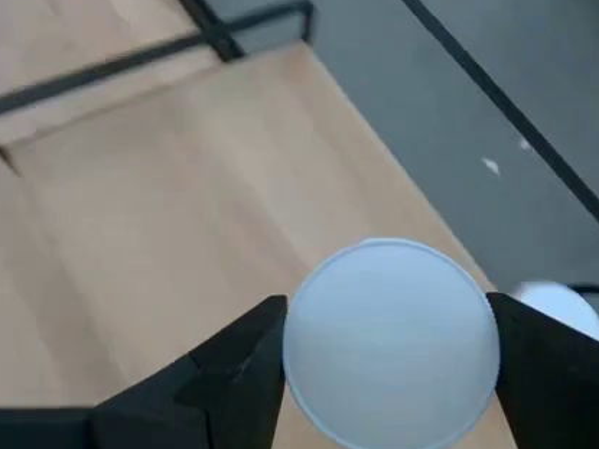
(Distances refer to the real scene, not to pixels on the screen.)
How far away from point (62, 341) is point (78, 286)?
0.16 meters

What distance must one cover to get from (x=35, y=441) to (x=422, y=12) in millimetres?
2002

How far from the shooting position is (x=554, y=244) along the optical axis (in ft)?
4.67

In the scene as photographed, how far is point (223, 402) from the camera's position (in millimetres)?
64

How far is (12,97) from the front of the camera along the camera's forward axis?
243 millimetres

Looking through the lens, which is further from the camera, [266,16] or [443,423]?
[266,16]

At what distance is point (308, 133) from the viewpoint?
29.6cm

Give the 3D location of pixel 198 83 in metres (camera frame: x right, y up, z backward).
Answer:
(-0.063, 0.089, -0.303)

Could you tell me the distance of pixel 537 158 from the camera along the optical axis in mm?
1556

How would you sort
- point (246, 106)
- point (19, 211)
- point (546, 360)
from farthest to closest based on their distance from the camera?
1. point (19, 211)
2. point (246, 106)
3. point (546, 360)

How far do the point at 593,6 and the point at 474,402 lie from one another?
7.925 feet

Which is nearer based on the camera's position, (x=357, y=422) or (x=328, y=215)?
(x=357, y=422)

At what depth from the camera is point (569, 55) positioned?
1780 millimetres

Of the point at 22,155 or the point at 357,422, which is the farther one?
the point at 22,155

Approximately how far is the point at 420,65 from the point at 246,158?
1.56 meters

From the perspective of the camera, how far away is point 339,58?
5.382 ft

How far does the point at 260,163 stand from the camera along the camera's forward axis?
0.931ft

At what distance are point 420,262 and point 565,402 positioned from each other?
0.127ft

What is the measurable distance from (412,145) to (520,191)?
1.280 feet

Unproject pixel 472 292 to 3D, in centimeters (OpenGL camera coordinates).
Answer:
(3.6, -1.4, -9.5)

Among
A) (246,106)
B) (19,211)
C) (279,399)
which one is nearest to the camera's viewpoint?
(279,399)

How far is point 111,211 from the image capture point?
261 millimetres

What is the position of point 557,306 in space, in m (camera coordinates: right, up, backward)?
(0.113, -0.036, -0.194)
